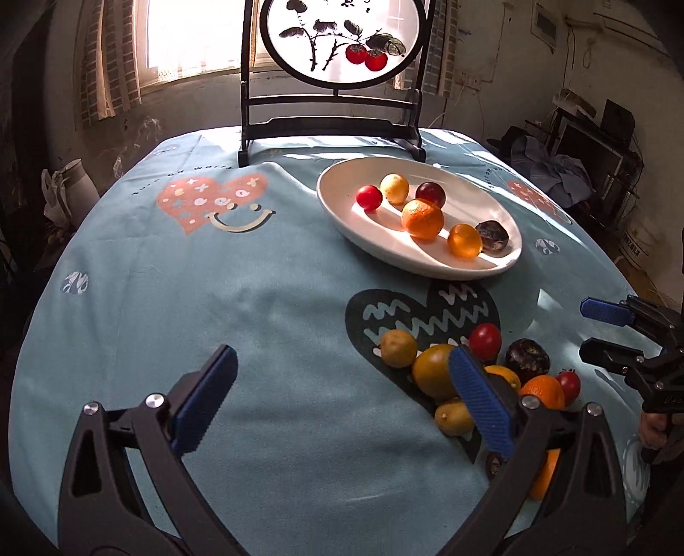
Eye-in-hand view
Prompt: If the camera were level and pointing due south, would the dark fruit located at (495, 236) be toward the east or west?
a. east
b. west
Response: b

Prompt: If the camera pans steadily, which direction, right or left, keeps the dark fruit located at (495, 236) in view the longest?
a. left
b. right
Response: b

Prompt: To push the cherry tomato located at (485, 338) off the farther of the photo's left and right edges, which side of it do I poke, right or left?
a. left
b. right
Response: b

